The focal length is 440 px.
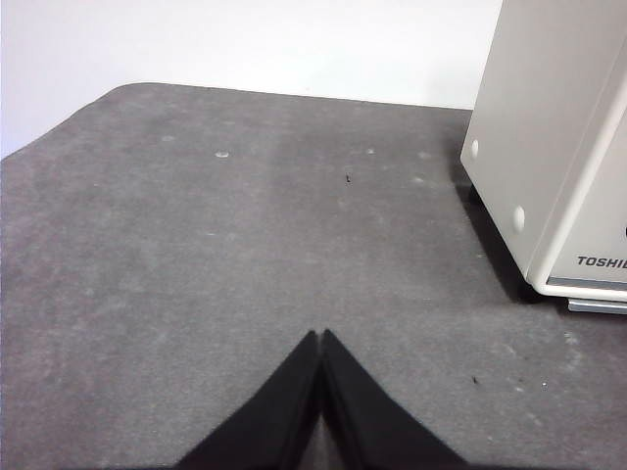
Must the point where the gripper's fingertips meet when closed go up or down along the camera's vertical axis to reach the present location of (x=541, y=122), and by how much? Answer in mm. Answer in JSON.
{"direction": "up", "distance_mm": 104}

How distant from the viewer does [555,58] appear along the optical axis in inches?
11.06

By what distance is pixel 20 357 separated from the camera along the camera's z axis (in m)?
0.253

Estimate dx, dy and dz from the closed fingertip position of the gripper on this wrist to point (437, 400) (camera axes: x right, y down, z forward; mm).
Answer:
(64, 63, 127)

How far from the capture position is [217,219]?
1.274ft

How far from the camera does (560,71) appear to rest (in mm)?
273

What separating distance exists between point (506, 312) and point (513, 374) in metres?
0.056

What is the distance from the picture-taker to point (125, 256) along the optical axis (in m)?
0.336

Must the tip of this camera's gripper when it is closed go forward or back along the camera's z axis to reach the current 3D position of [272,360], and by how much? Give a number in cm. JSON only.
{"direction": "forward", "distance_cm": 14.1}

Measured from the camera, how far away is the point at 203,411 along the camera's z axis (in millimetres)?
233

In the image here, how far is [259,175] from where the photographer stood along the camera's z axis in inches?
18.37

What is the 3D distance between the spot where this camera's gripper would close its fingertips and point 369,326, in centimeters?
17.7

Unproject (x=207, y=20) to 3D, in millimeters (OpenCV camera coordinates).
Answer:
(-165, -313, 648)

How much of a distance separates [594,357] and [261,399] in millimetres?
278

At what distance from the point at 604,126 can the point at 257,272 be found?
0.771ft

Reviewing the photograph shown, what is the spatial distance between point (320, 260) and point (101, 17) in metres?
0.548

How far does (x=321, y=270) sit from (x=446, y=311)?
0.095 metres

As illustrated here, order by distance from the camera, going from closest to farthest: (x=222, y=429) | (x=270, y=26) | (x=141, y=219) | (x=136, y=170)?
(x=222, y=429) < (x=141, y=219) < (x=136, y=170) < (x=270, y=26)

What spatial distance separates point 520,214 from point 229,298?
0.691 feet

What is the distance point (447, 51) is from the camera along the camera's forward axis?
67.2cm

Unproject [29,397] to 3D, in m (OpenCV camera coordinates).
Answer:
(-0.152, 0.085, 0.233)

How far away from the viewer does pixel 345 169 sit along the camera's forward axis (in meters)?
0.495

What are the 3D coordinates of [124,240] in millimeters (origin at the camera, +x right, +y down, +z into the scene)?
(-155, 4, 353)

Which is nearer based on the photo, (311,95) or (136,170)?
(136,170)

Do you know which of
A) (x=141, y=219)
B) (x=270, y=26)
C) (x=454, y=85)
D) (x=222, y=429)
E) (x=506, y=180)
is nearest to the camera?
(x=222, y=429)

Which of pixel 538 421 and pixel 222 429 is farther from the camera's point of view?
pixel 538 421

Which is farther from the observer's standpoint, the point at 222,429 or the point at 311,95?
the point at 311,95
